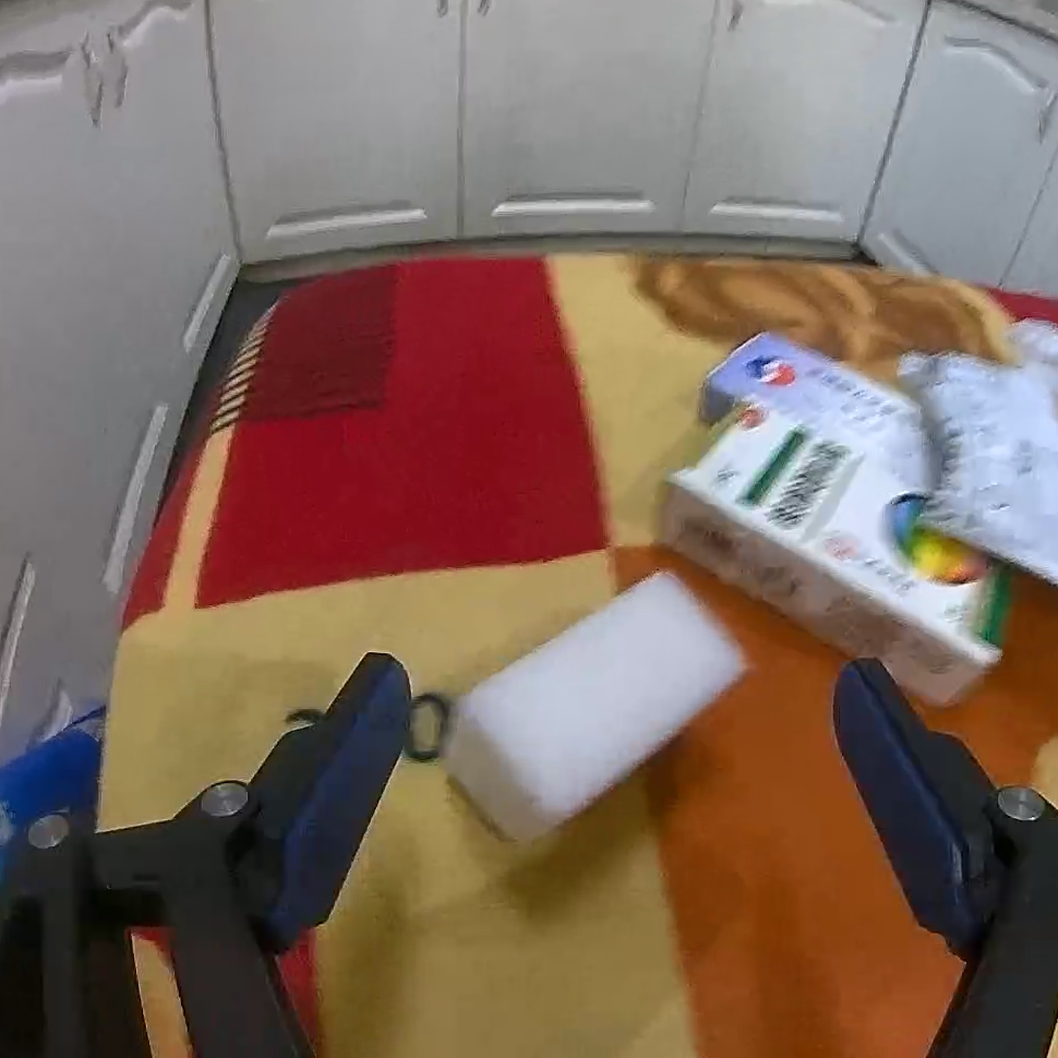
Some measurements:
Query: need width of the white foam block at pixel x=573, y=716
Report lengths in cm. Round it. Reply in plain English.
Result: From the image, the width of the white foam block at pixel x=573, y=716 is estimated at 3 centimetres.
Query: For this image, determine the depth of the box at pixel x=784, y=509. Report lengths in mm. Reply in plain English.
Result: In this image, the depth of the box at pixel x=784, y=509 is roughly 178 millimetres.
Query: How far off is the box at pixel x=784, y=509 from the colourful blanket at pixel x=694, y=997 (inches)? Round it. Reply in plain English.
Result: Measured in 3D, the distance from the colourful blanket at pixel x=694, y=997 to the box at pixel x=784, y=509 is 5 inches.
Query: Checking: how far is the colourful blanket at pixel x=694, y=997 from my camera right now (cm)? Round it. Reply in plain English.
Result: The colourful blanket at pixel x=694, y=997 has a depth from the camera of 12 centimetres.
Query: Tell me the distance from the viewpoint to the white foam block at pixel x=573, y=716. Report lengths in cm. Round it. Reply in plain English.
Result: The camera is separated from the white foam block at pixel x=573, y=716 by 12 centimetres.
